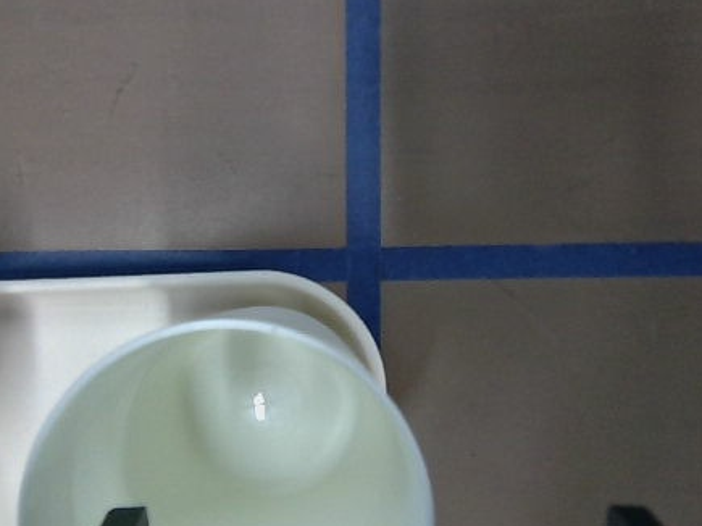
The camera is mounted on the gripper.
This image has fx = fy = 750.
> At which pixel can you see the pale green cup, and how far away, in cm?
(244, 492), 22 centimeters
